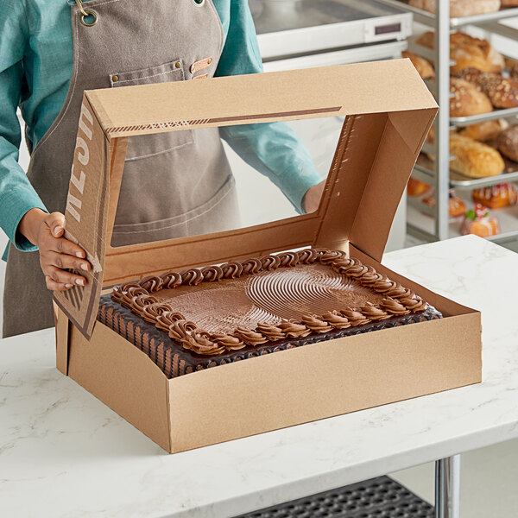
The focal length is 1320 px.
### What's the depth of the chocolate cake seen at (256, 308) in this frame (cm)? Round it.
Looks like 197 cm.

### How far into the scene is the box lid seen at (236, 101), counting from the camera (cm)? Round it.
Maybe 179 cm.

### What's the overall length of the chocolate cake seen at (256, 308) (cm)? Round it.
Around 50 cm, longest side.

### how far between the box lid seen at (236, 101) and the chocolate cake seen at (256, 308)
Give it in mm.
Around 339 mm, point to point.

